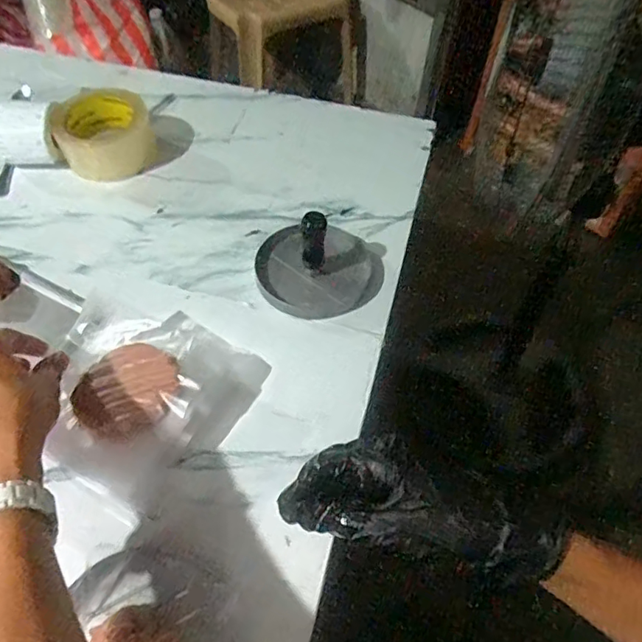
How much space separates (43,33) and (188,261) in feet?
4.654

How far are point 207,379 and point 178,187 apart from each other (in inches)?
10.70

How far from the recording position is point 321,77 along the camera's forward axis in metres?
1.696

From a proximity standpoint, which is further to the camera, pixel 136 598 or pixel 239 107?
pixel 239 107

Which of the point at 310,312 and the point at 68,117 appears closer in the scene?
the point at 310,312

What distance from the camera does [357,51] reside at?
1537mm

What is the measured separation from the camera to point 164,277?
0.506 metres

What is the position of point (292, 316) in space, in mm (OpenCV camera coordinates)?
(-26, -4, 481)

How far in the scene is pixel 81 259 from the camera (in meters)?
0.515

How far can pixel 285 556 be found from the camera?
0.363 metres

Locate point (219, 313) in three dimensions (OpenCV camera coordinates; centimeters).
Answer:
(-9.3, -0.7, 48.5)

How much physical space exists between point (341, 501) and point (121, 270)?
321 millimetres

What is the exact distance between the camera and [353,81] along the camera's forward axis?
166.2 cm

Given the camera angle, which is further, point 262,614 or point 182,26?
point 182,26

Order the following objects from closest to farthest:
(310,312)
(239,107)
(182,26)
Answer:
(310,312) → (239,107) → (182,26)

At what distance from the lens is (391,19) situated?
1.450 metres

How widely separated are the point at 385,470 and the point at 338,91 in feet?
5.394

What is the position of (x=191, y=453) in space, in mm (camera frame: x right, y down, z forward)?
(-98, 100, 400)

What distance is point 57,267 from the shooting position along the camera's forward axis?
50.8 centimetres

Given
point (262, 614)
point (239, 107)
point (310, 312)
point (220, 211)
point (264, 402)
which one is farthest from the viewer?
point (239, 107)

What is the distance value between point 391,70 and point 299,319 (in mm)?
1373

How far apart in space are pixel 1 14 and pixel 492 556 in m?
1.847

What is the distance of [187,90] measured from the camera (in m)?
0.698
